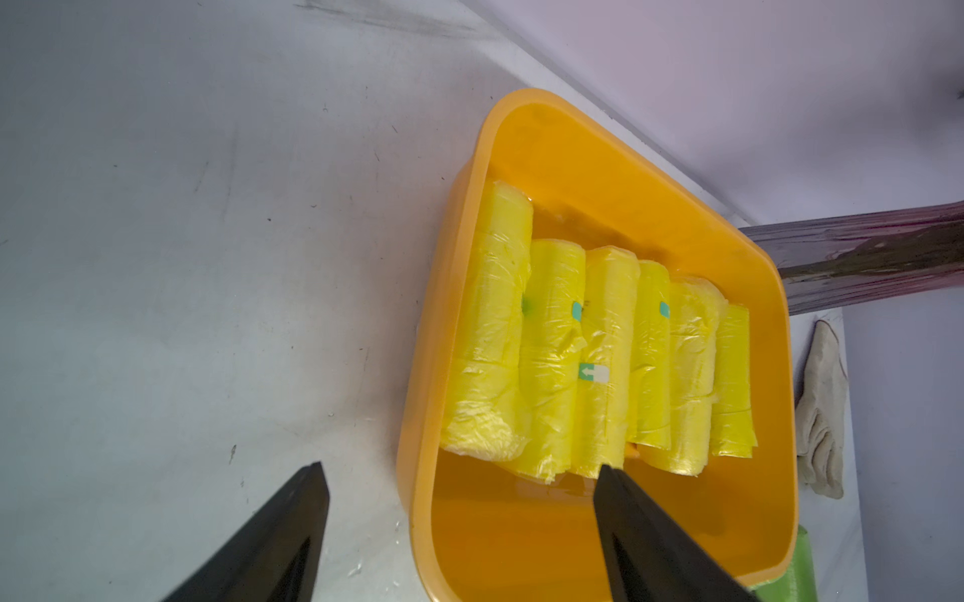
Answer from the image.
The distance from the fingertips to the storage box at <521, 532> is 0.14 m.
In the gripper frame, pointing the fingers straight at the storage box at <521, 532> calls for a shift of 0.03 m to the right and 0.12 m down.
